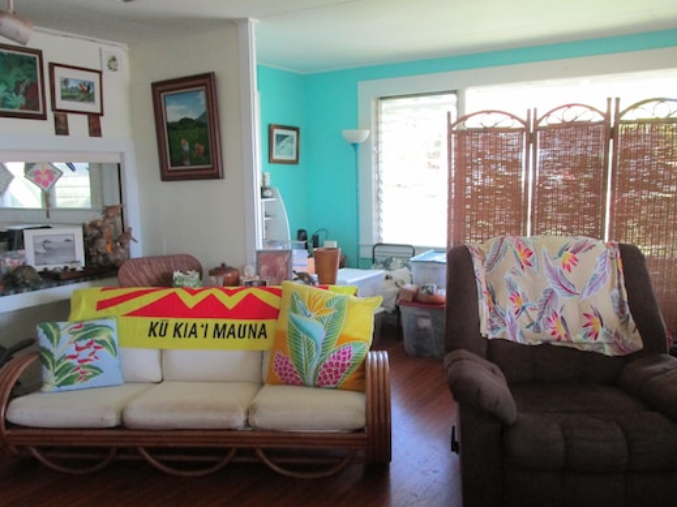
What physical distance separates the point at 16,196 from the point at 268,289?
189 centimetres

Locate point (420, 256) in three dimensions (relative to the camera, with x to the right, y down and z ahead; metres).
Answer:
(0.69, 0.02, 4.79)

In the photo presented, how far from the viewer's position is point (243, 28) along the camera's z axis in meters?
3.54

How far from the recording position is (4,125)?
135 inches

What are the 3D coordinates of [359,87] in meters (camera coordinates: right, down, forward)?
(0.20, -1.57, 5.41)

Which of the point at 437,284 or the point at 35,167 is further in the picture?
the point at 437,284

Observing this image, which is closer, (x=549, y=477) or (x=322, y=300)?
(x=549, y=477)

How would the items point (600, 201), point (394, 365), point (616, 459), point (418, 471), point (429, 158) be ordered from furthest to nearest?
point (429, 158) → point (394, 365) → point (600, 201) → point (418, 471) → point (616, 459)

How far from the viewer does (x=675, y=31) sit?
4158 millimetres

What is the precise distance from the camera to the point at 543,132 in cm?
342

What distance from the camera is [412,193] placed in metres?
5.36

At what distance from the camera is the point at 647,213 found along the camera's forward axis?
3.27 m

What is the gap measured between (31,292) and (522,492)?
2.93 meters

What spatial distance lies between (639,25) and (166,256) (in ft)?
12.0

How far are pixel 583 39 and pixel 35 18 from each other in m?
3.84

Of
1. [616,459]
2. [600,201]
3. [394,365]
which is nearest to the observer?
[616,459]

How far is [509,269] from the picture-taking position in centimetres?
277

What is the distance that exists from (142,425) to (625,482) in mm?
1962

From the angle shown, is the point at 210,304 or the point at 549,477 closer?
the point at 549,477

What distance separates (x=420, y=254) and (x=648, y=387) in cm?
296

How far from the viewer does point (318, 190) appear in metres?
5.77

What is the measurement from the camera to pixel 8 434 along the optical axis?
257 centimetres

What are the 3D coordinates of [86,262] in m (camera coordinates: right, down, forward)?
(-1.73, 0.06, 3.92)
